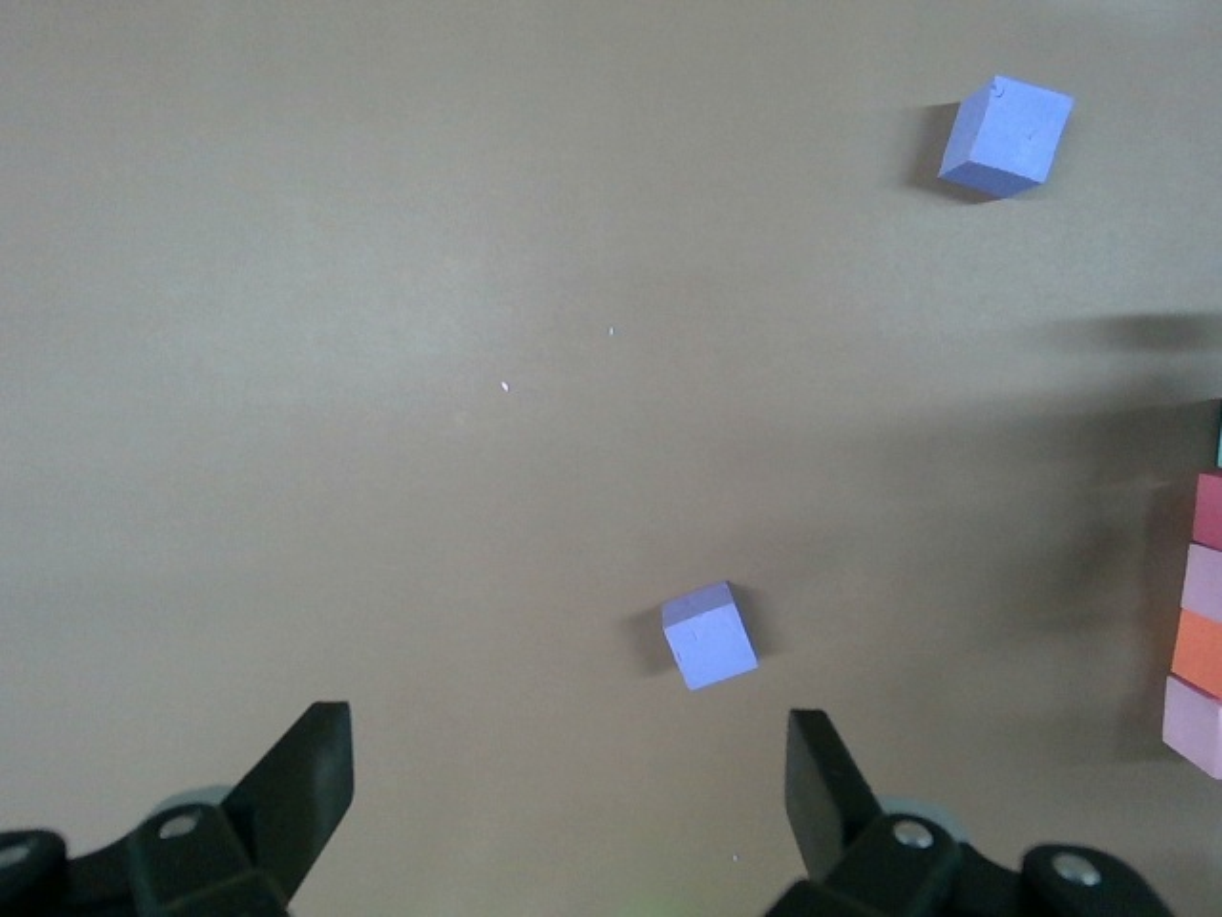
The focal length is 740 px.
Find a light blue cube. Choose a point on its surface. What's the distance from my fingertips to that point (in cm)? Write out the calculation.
Where the fingertips would meet: pixel (570, 746), depth ≈ 16.4 cm
Light blue cube: pixel (1012, 123), depth ≈ 53.6 cm
Forward = object depth − fingertip depth = 53.6 − 16.4 = 37.2 cm
Right of the fingertips ≈ 30.0 cm
Down from the fingertips ≈ -31.3 cm
Distance = √(forward² + right² + down²) = √(37.2² + 30.0² + (-31.3)²) = 57.1 cm
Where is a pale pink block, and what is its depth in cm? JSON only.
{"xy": [1190, 711], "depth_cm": 63.4}
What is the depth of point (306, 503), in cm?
64.1
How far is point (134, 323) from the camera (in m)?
0.621
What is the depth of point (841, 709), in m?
0.662
